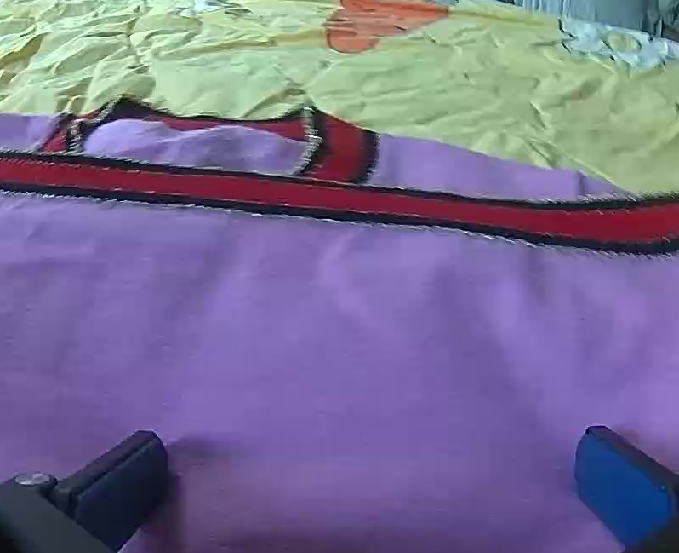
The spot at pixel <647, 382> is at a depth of 15 centimeters.
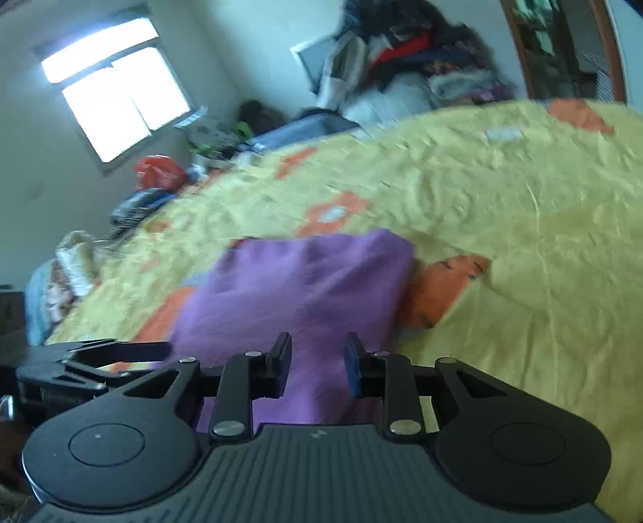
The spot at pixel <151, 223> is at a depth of 81 centimeters.
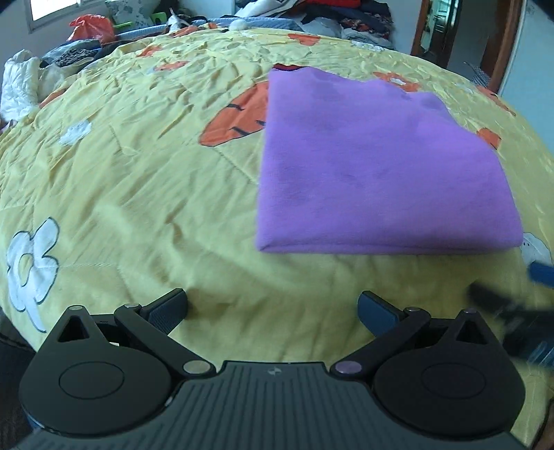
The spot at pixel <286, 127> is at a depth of 21 centimeters.
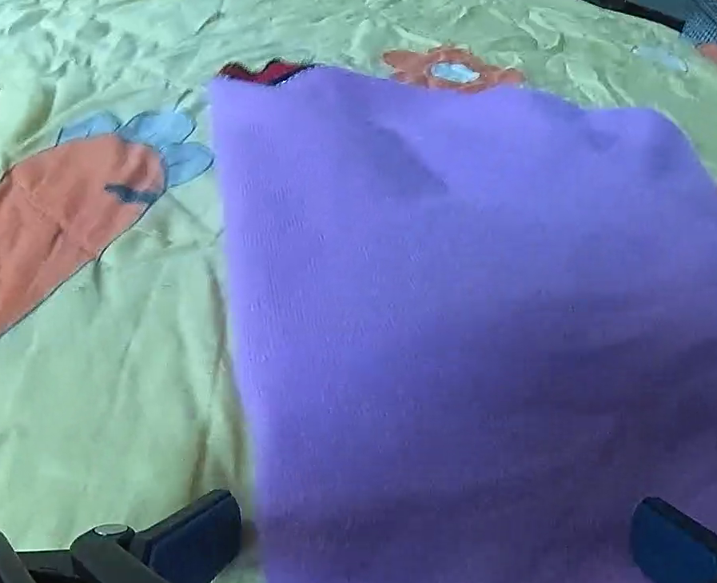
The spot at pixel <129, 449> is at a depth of 16 centimeters.
